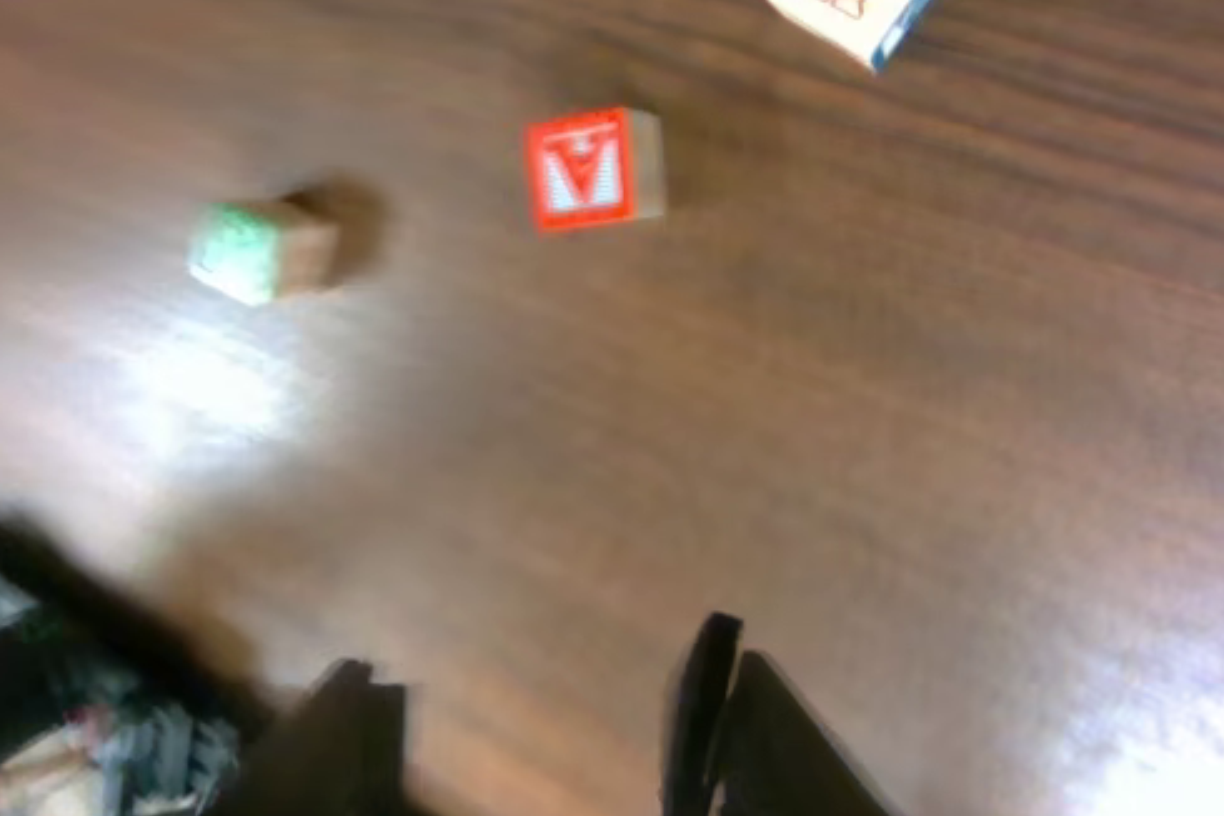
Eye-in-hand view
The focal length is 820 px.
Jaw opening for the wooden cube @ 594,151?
about 39 mm
